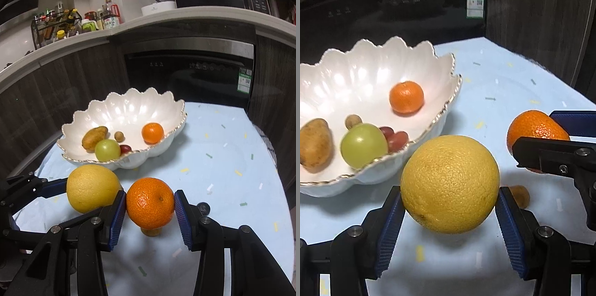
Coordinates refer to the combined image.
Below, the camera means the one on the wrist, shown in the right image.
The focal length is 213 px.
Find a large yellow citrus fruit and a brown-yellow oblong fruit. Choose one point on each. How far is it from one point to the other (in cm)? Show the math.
Large yellow citrus fruit: at (450, 184), depth ~ 9.2 cm
Brown-yellow oblong fruit: at (313, 145), depth ~ 19.0 cm
Difference in the image plane ~ 14.4 cm
Depth difference = 19.0 - 9.2 = 9.8 cm
Distance = sqrt(difference in the image plane**2 + depth difference**2) = sqrt(14.4**2 + 9.8**2) = 17.4 cm
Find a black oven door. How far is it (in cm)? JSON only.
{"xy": [384, 6], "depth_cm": 44.4}
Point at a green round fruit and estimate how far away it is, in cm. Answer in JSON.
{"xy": [363, 145], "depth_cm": 18.3}
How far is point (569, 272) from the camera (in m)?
0.05
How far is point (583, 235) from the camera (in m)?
0.15
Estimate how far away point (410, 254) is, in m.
0.16
